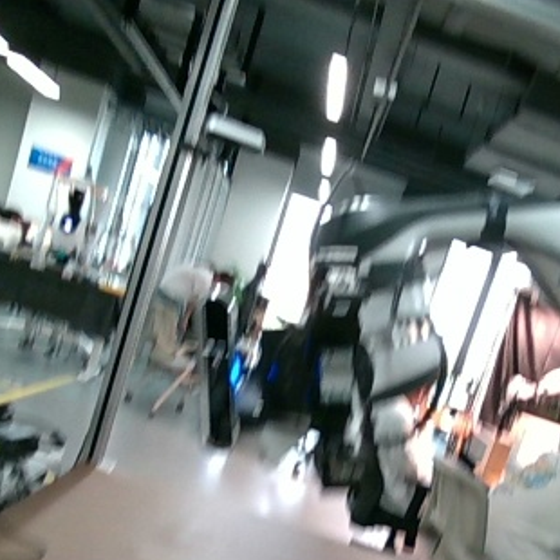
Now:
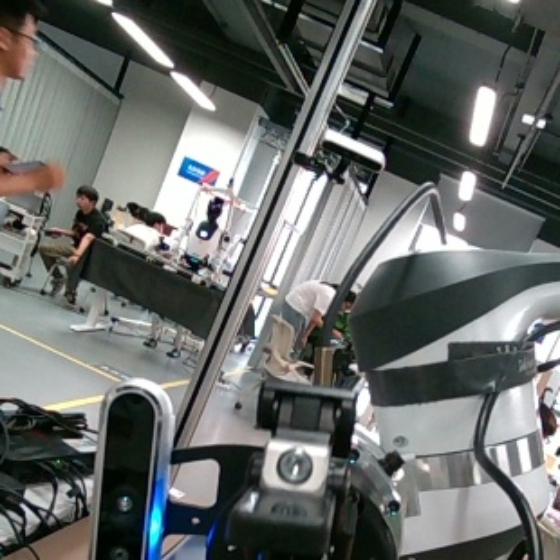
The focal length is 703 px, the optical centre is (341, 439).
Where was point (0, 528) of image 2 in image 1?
out of view
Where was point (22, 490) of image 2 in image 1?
out of view
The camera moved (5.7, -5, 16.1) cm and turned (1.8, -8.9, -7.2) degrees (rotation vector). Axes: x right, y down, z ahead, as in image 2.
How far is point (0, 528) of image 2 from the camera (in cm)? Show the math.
Match in image 1: out of view, so can't triangulate
Estimated depth ≈ 100.3 cm
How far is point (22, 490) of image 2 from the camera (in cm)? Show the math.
Match in image 1: out of view, so can't triangulate
Estimated depth ≈ 109.3 cm
